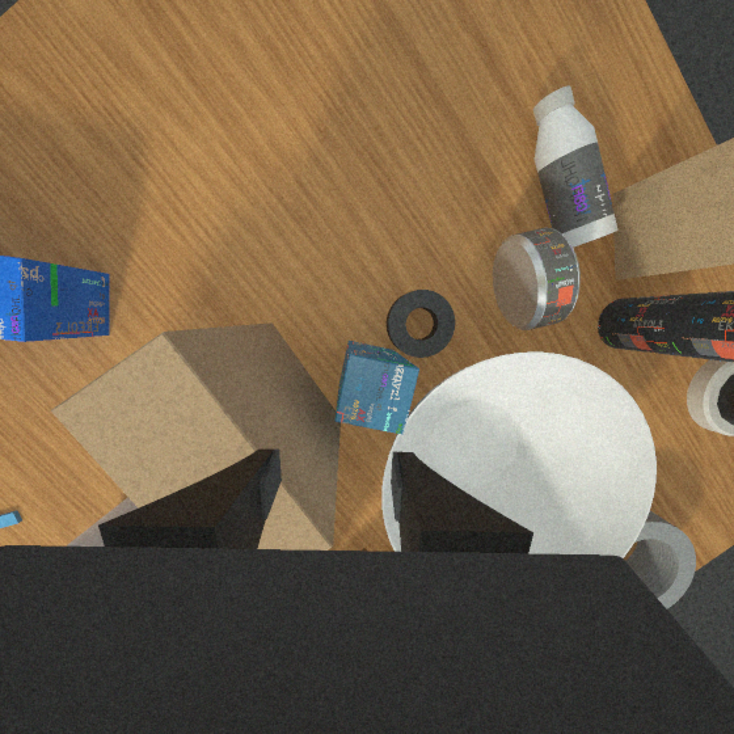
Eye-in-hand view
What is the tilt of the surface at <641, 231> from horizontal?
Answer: 90°
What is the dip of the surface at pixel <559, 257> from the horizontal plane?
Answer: 19°
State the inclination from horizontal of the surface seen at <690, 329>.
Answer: 90°
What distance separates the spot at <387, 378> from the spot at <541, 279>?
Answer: 14.9 centimeters
